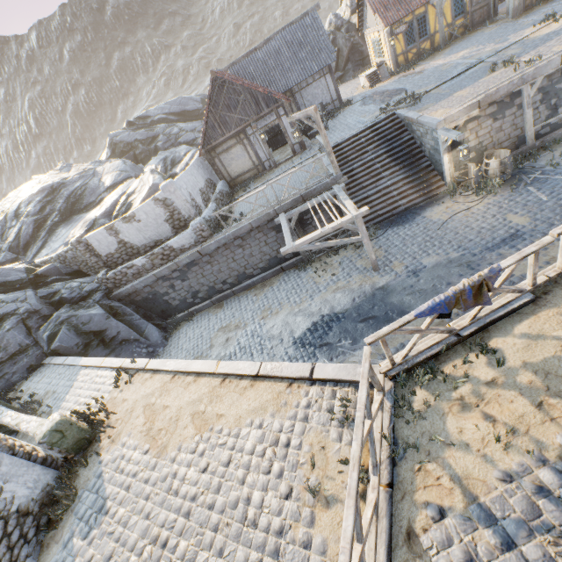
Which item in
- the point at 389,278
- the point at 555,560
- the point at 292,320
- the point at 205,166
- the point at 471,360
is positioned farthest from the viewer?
the point at 205,166

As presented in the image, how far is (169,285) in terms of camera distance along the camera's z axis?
15.9 m

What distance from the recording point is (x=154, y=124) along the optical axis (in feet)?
105

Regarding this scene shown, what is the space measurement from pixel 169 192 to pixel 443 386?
13.8 meters

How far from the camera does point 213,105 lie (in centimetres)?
1585

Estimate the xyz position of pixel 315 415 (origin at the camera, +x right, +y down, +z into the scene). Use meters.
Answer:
(0.68, 2.65, 5.53)

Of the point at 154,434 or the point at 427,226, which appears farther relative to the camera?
the point at 427,226

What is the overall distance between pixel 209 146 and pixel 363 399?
1718 centimetres

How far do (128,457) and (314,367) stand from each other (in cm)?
524

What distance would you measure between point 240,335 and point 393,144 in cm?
1289

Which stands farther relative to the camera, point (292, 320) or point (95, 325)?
point (95, 325)

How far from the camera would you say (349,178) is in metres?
15.5

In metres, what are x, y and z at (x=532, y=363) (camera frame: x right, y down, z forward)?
(4.03, 1.31, 4.50)

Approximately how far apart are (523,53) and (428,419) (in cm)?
1756

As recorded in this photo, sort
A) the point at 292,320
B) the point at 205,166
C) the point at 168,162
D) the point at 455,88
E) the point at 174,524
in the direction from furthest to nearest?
the point at 168,162 > the point at 205,166 > the point at 455,88 > the point at 292,320 > the point at 174,524

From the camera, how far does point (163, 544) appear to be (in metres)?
5.16

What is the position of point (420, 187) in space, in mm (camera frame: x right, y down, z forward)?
(6996, -4701, 14125)

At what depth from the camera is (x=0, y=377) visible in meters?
13.2

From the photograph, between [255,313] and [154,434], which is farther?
[255,313]

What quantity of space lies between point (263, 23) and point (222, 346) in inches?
3356

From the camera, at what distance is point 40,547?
20.7 ft

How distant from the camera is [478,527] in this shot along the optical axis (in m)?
3.55

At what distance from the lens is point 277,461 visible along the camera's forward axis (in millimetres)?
5258
